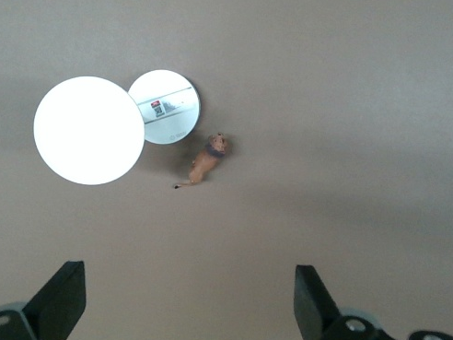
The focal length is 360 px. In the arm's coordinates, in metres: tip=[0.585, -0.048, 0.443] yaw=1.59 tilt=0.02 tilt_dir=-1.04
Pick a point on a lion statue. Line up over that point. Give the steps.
Lion statue: pixel (207, 158)
Going straight down, the gripper lands at: (211, 165)
Offset right in the picture: about -0.006 m
Offset up in the picture: about 0.011 m
Picture right, in the arm's axes = (cos(yaw), sin(yaw)) = (cos(1.59), sin(1.59)) = (-0.019, 1.000)
Picture up, in the arm's axes = (-sin(yaw), cos(yaw)) = (-1.000, -0.019)
Move = offset right * picture right + offset up * picture up = -0.006 * (-0.019, 1.000) + 0.011 * (-1.000, -0.019) = (-0.011, -0.006) m
Goal = tip + move = (0.585, -0.048) + (-0.011, -0.006) = (0.574, -0.054) m
Length of the move = sqrt((-0.011)^2 + (-0.006)^2) = 0.013 m
Lined up already (within 0.02 m)? 0.013 < 0.02, so yes
